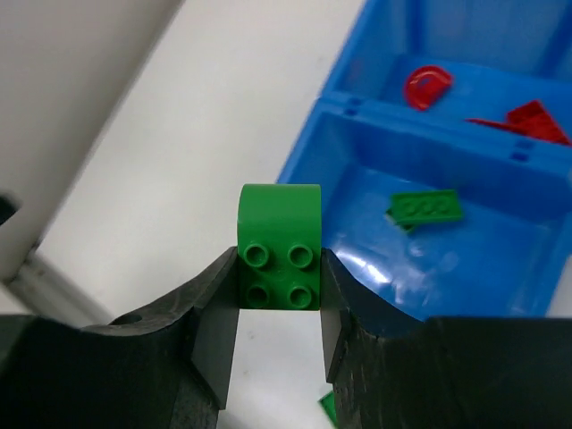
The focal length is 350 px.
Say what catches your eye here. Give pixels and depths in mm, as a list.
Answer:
- flat green lego (428, 208): 346 mm
- blue bin (420, 121): 282 mm

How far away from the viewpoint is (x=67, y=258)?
1.716ft

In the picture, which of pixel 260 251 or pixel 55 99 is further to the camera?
pixel 55 99

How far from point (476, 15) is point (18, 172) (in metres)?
0.65

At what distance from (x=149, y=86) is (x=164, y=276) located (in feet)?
1.03

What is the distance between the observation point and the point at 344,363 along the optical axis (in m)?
0.07

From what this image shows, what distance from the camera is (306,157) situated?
0.32 meters

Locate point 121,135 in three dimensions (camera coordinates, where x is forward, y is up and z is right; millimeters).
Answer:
(555, 122, -274)

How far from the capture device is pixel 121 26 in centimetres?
58.9

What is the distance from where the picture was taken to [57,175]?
0.59m

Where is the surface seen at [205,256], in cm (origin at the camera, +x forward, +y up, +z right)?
(44.3, -5.7, -11.2)

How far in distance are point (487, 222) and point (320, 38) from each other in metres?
0.32

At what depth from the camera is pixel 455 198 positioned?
34.0 cm

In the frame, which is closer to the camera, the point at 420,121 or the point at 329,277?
the point at 329,277

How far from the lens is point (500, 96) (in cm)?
37.4

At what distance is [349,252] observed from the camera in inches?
15.10

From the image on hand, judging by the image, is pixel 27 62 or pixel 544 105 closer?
pixel 544 105

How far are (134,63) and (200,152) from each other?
10.99 inches
